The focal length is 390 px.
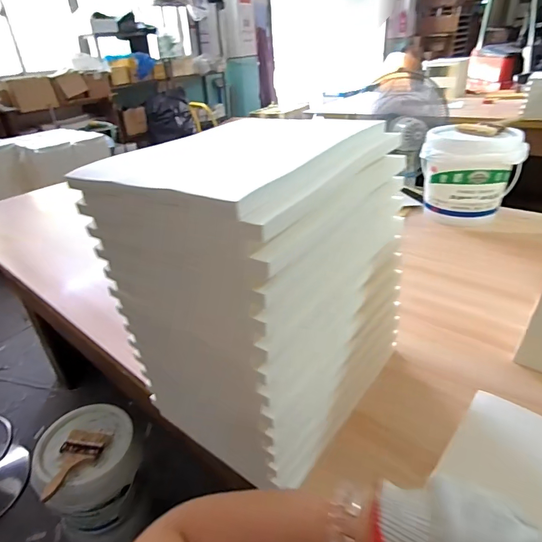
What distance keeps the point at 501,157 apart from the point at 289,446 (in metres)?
1.018

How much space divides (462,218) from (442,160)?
21.9cm

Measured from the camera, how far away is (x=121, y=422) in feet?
3.455

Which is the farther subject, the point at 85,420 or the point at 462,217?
the point at 462,217

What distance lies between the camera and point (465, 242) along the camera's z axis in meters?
1.156

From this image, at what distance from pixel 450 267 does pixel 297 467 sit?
68.2cm

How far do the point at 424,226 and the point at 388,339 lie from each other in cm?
69.3

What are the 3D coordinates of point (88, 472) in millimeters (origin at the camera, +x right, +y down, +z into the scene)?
(-450, 499, 931)

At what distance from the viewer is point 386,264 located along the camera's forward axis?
0.609 meters

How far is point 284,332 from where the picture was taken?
0.410m

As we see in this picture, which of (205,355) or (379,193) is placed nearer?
(379,193)

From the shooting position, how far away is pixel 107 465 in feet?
3.123

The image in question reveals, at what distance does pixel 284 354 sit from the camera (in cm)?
42.2

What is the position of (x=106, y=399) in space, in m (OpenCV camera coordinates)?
(-0.773, 0.607, 1.778)

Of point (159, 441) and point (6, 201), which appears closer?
point (159, 441)

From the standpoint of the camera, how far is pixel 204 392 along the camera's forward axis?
25.38 inches

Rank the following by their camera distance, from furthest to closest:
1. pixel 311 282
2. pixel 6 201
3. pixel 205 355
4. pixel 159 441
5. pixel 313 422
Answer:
1. pixel 6 201
2. pixel 159 441
3. pixel 205 355
4. pixel 313 422
5. pixel 311 282

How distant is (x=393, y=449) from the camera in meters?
0.561

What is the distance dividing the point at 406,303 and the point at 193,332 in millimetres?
458

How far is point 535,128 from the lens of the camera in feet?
3.648

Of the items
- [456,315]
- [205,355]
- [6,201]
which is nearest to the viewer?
[205,355]

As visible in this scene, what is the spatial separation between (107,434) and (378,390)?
0.757m

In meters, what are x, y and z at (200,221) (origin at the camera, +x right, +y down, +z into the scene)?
(-0.106, -0.073, 0.573)
